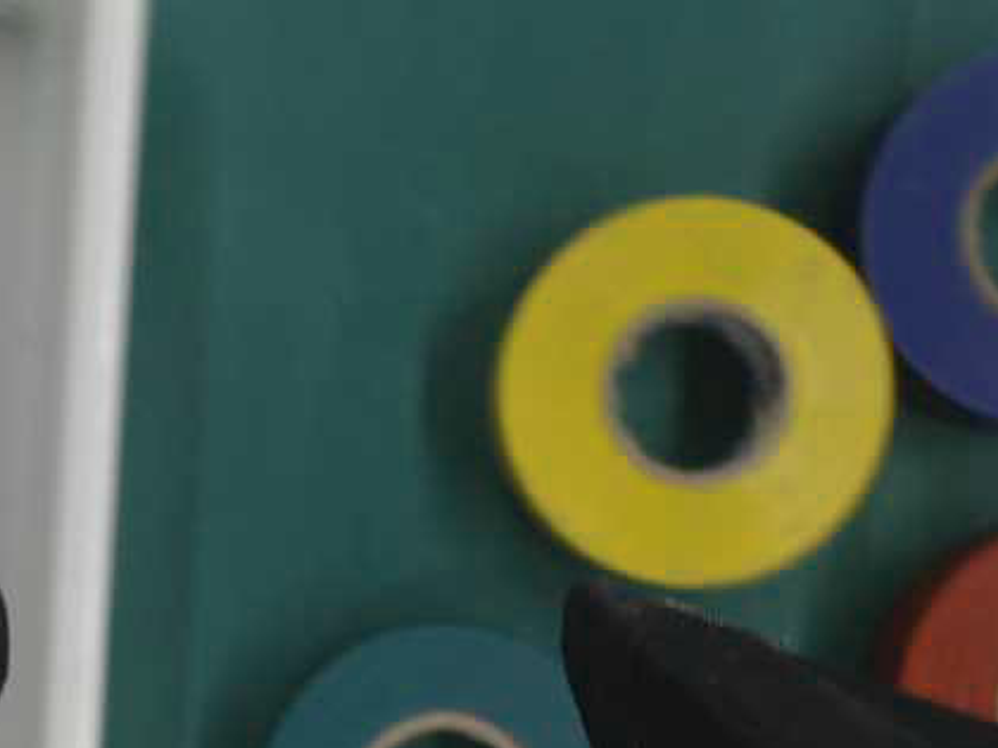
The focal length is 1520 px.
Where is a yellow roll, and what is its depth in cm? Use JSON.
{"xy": [721, 262], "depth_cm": 29.4}
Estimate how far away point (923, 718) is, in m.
0.116
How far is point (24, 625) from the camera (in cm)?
30.3
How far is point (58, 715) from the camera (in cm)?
27.1
